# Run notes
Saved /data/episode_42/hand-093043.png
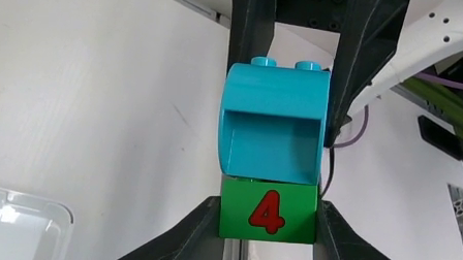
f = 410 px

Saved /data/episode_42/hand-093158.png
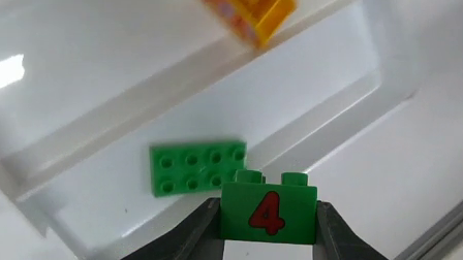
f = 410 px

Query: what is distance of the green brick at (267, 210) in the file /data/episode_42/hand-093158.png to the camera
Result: About 12.9cm.
